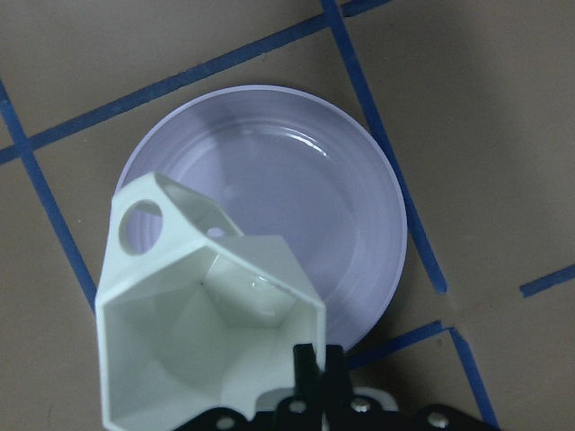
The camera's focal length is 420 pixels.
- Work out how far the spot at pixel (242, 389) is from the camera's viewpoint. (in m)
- 0.196 m
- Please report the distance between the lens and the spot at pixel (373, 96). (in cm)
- 29.8 cm
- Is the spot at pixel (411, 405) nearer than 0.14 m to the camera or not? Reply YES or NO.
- NO
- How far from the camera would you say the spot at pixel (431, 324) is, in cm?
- 31.7 cm
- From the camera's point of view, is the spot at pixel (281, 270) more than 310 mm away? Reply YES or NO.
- NO
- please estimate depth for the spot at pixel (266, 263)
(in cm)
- 18.1 cm
